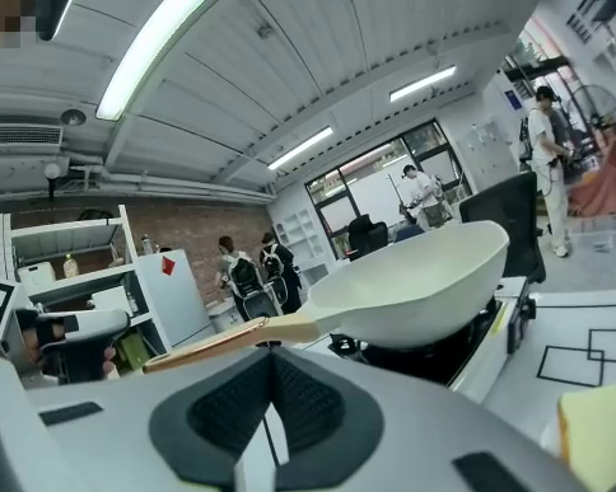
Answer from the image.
Say which is nearer to the lens: the surface at <355, 125> or the surface at <283, 193>.
Options: the surface at <355, 125> | the surface at <283, 193>
the surface at <355, 125>
When you look at this picture and think about how far things are from the camera, which would you say is nearer, the surface at <415, 215> or the surface at <283, 230>?
Options: the surface at <283, 230> | the surface at <415, 215>
the surface at <415, 215>
Let me know the depth of the surface at <425, 111>.
Options: 5.30 metres | 3.39 metres
3.39 metres
